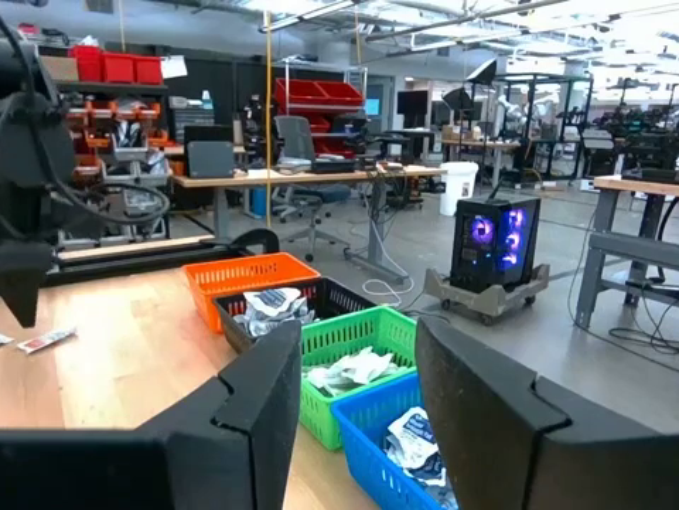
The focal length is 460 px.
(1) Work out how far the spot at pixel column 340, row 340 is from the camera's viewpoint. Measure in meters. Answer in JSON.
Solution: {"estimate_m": 0.46}
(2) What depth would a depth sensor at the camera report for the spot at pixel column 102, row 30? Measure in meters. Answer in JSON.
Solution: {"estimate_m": 4.03}
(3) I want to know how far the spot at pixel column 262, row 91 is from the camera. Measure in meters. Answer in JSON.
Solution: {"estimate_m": 4.32}
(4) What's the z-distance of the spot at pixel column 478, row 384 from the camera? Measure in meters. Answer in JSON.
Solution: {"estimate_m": 0.08}
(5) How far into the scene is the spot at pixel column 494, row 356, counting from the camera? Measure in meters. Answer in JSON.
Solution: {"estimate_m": 0.08}
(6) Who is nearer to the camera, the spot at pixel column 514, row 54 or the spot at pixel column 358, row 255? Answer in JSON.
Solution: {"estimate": "spot at pixel column 358, row 255"}
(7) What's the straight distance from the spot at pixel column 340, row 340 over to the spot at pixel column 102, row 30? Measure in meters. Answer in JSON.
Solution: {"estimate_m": 4.68}
